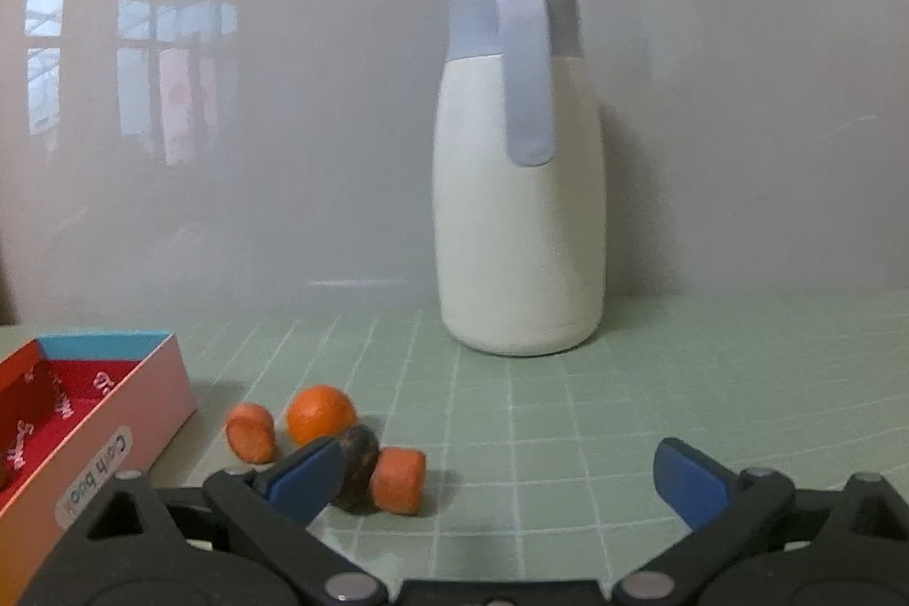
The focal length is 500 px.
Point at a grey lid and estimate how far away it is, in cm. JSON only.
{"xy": [474, 6], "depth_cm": 27.9}
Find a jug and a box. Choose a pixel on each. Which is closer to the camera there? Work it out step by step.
Jug: pixel (519, 150), depth: about 25.8 cm
Box: pixel (76, 408), depth: about 28.4 cm
Compare the depths: 25.8 < 28.4
Answer: jug
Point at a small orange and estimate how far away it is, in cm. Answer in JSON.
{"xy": [320, 411], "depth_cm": 24.7}
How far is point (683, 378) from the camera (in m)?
0.322
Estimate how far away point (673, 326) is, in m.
0.398
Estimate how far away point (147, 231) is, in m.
0.458
